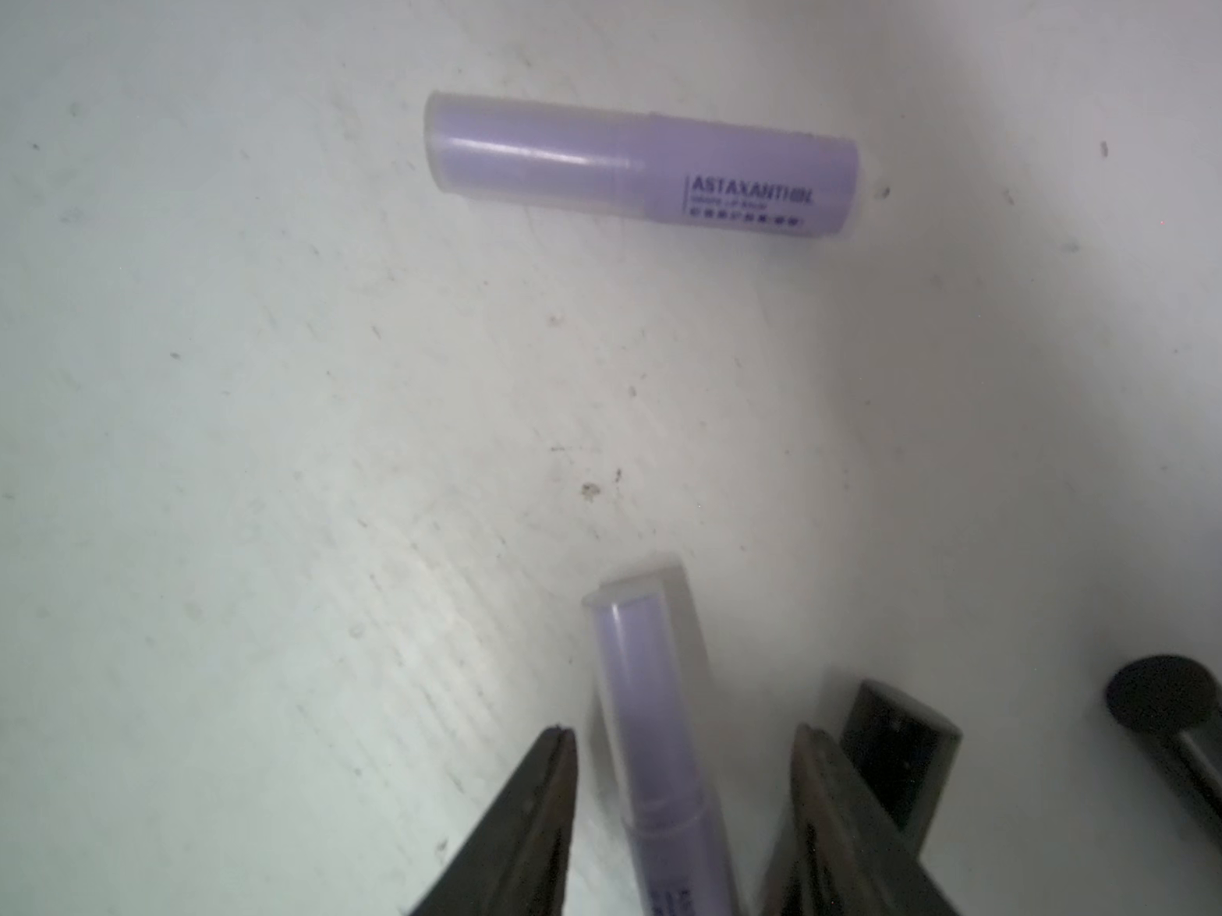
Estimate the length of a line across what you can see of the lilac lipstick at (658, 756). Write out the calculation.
True span: about 1.6 cm
Edge pixels: (615, 764), (697, 750)
Span in pixels = sqrt((697 - 615)^2 + (764 - 750)^2) = 83 px
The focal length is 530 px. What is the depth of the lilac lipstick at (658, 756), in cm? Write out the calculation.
Depth = focal length * true span / span in pixels = 530 * 1.6 / 83 = 10.2 cm
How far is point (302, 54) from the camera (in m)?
0.106
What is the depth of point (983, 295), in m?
0.117
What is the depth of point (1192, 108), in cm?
12.1
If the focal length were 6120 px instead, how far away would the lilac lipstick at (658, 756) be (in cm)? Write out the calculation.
Depth = focal length * true span / span in pixels = 6120 * 1.6 / 83 = 118.0 cm
